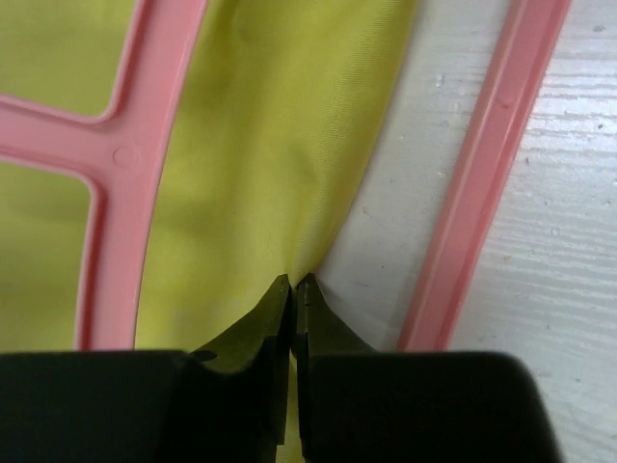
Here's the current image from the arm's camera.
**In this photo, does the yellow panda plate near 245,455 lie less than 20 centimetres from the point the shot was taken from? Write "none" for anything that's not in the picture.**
none

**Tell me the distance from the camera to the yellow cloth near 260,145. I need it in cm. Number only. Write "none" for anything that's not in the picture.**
14.5

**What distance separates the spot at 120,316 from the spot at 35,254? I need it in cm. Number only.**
9.8

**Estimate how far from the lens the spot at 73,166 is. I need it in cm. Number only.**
10.1

